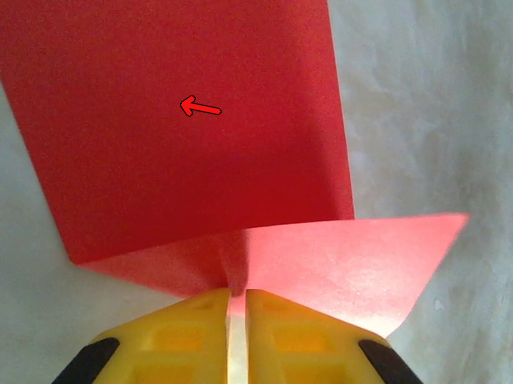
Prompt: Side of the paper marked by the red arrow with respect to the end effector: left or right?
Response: left

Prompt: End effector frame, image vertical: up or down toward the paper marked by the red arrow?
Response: up

